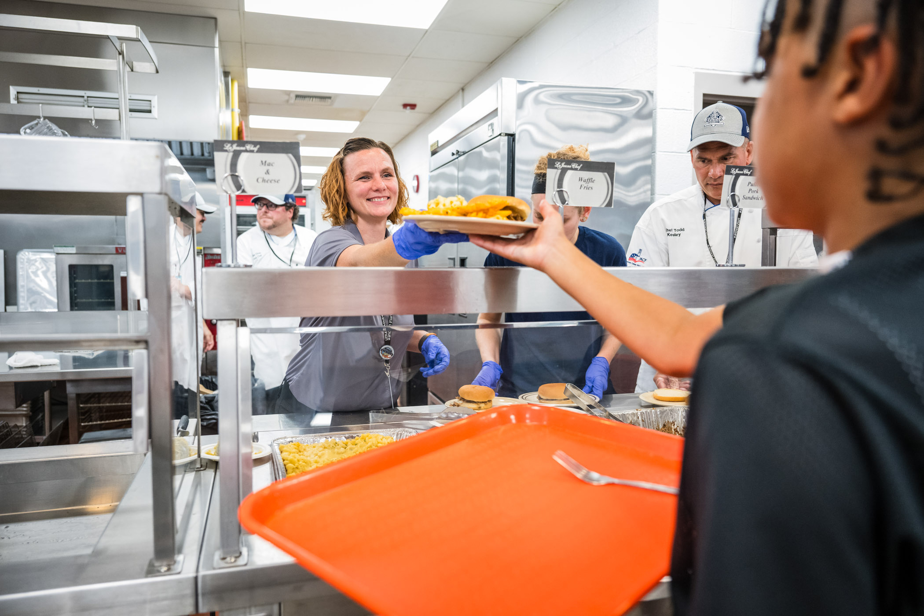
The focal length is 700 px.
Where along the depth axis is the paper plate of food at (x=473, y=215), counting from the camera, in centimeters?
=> 114.8 cm
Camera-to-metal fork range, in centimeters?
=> 101.8 cm
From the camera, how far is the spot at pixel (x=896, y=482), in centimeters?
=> 50.1 cm
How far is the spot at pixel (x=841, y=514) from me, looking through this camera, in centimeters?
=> 50.4 cm
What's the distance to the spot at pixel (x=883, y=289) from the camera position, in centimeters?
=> 52.9 cm
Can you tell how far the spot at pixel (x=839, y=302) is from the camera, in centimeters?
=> 52.8 cm
